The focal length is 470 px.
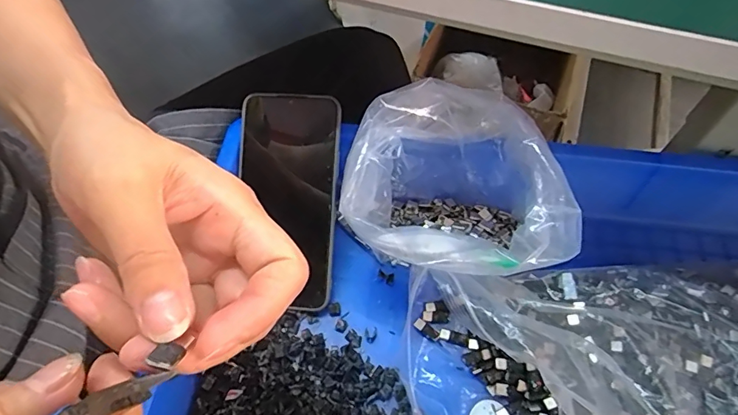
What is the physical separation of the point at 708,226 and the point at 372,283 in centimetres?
27.5

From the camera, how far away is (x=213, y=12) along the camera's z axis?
1.427 metres

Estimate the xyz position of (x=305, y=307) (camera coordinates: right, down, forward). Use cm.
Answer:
(-4.8, 7.5, 35.6)

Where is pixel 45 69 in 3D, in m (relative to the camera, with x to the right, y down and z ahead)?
(-0.143, -0.061, 0.209)

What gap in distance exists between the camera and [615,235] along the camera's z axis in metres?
0.388

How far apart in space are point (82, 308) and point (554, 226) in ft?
0.844

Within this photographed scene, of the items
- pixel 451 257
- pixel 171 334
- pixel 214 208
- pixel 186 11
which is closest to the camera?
pixel 171 334

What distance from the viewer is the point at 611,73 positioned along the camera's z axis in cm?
113.5

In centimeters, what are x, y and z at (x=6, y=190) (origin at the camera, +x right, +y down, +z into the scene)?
(-22.6, -1.1, 29.5)

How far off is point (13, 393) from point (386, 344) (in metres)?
0.239

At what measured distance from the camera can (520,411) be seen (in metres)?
0.316

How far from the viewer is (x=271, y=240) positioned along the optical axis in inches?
6.69

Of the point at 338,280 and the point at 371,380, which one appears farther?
the point at 338,280

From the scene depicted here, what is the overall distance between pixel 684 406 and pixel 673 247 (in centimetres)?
14.0

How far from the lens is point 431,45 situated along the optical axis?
1060 millimetres

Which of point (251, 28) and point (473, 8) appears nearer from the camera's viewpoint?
point (473, 8)

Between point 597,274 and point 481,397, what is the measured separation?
12.4 centimetres

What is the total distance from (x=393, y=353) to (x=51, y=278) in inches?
9.09

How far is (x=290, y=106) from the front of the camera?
361mm

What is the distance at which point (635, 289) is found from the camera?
329 mm

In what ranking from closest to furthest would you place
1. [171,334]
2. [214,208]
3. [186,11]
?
[171,334] → [214,208] → [186,11]

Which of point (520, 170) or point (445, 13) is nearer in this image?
point (445, 13)

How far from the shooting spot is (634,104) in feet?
3.792
